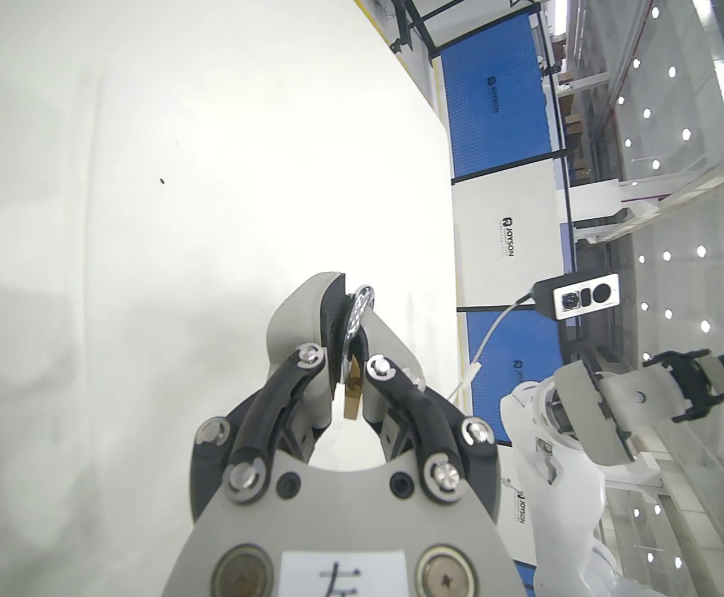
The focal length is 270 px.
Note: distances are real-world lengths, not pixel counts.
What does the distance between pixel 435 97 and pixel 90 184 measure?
11.528 ft

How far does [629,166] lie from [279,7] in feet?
20.32

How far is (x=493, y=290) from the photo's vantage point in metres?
2.63

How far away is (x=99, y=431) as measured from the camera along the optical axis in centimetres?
9.8

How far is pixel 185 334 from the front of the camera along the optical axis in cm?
12.6

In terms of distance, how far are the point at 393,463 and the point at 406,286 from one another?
29.6 centimetres

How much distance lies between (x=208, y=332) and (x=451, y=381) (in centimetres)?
53.1

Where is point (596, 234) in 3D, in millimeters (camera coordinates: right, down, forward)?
(4445, -1149, 4656)

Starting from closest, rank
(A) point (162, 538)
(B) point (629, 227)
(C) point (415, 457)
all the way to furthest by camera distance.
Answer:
(C) point (415, 457)
(A) point (162, 538)
(B) point (629, 227)

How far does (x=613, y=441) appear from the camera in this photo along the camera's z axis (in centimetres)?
17.6

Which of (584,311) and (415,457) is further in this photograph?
(584,311)

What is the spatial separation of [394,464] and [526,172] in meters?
3.06

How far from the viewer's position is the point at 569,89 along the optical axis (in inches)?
157.89

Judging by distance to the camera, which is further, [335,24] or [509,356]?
[509,356]

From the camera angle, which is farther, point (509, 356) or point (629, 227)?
point (629, 227)

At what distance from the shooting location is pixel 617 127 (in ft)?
12.93

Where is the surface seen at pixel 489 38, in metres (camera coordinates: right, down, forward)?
(1.326, -2.482, 2.388)

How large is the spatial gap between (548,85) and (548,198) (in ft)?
3.26

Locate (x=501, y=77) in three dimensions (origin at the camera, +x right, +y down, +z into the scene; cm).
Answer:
(141.6, -207.2, 238.7)

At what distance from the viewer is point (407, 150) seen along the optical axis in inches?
14.34

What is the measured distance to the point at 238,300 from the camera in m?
0.15

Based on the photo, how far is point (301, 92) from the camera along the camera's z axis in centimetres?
19.2

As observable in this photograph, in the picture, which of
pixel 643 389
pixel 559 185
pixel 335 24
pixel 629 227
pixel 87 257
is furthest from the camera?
pixel 629 227
